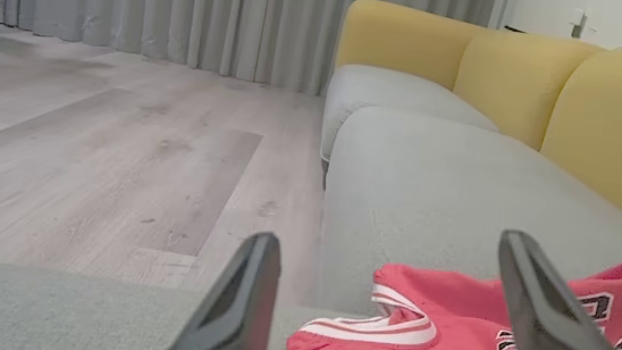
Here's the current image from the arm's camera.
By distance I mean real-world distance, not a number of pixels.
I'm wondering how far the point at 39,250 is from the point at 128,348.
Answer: 0.925 metres
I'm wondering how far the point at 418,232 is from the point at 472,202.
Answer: 0.150 metres
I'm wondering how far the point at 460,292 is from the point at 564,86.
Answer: 1.355 metres
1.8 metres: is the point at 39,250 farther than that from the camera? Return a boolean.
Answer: False
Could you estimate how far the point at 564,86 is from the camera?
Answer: 1.571 metres
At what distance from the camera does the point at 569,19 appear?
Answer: 2.313 metres
